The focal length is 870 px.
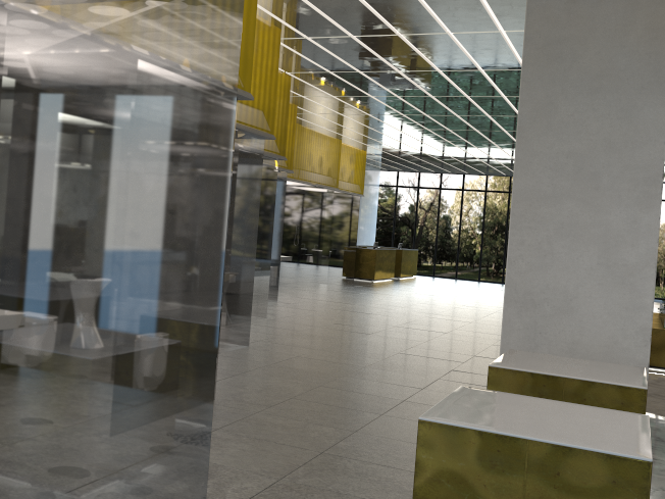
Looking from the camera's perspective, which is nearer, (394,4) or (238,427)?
(238,427)

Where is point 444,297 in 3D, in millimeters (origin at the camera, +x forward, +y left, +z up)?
(35185, -4099, -1808)

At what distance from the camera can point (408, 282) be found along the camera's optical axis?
43928 millimetres

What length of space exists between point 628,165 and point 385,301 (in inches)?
759

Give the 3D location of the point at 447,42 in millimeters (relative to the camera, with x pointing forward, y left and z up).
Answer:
(16819, -2071, 3838)

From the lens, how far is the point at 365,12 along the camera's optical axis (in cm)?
1472

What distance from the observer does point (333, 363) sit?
15.3m

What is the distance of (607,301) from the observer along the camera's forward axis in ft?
37.2

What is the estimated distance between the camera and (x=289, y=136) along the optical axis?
26.0 m

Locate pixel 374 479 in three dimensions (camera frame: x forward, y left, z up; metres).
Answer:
(8.50, -0.35, -2.14)

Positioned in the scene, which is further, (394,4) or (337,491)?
(394,4)

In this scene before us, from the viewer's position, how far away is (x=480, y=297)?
37293 millimetres

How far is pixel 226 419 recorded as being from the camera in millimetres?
10121

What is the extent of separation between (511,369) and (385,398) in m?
4.24

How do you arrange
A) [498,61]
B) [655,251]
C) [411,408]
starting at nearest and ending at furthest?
[655,251] < [411,408] < [498,61]

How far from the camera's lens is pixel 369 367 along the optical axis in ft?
50.2

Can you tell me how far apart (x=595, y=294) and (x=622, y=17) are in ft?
10.9

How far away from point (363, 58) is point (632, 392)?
1175 cm

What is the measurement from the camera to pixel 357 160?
3963 cm

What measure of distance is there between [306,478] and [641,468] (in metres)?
3.48

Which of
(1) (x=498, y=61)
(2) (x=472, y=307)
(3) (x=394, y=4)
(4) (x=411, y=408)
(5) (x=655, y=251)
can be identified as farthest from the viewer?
(2) (x=472, y=307)

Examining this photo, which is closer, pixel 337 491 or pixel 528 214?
pixel 337 491

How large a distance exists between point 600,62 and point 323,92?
42.2ft
